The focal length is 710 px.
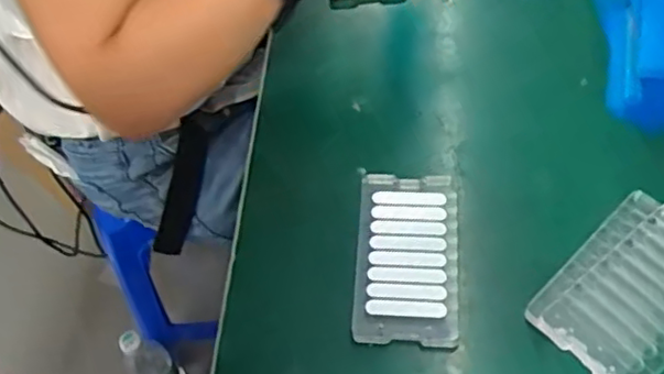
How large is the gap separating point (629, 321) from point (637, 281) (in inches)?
1.12

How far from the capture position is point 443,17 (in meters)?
0.603

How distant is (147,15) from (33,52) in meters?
0.251

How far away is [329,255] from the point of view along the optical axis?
48.3cm

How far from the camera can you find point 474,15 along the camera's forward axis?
0.602m

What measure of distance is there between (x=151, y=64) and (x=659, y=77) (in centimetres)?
36.6

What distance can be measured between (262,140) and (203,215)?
24.6 cm

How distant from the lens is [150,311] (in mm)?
1062

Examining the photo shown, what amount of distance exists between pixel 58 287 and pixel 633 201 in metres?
1.266

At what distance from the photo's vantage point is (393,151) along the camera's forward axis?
0.534 metres

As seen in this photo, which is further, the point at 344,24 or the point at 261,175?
the point at 344,24

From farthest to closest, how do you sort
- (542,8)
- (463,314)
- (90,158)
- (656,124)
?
1. (90,158)
2. (542,8)
3. (656,124)
4. (463,314)

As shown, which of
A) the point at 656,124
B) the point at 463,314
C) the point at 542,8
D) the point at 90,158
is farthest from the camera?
the point at 90,158

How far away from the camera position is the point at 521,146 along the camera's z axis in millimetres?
554

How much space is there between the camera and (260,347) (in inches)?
17.79

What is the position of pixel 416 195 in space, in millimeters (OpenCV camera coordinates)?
(60, 6, 500)

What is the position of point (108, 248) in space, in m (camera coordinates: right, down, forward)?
(-0.305, 0.083, 0.962)

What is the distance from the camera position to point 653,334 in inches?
16.70

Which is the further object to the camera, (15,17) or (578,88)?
(15,17)

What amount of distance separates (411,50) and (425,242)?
184 mm

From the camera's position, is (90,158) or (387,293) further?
(90,158)

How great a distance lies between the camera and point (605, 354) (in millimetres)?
421

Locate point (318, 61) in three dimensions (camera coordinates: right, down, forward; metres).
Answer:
(-0.011, -0.102, 0.580)
